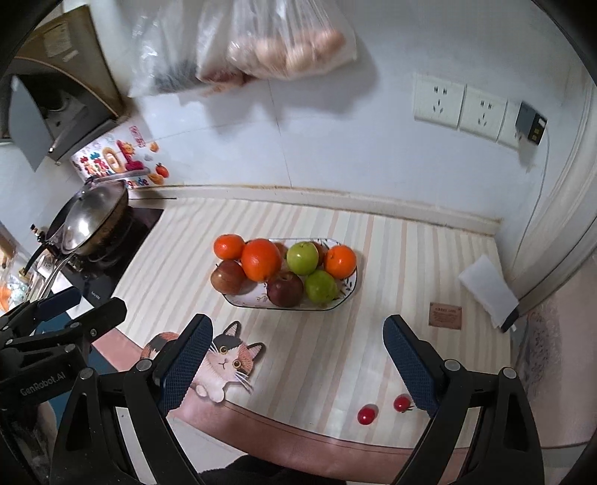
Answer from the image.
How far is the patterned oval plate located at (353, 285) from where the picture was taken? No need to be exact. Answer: Roughly 40 cm from the viewpoint.
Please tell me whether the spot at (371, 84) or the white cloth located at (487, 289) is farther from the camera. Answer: The farther one is the white cloth located at (487, 289).
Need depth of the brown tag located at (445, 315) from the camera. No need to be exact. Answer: About 36 cm.
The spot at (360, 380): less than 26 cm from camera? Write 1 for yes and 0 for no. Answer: 0
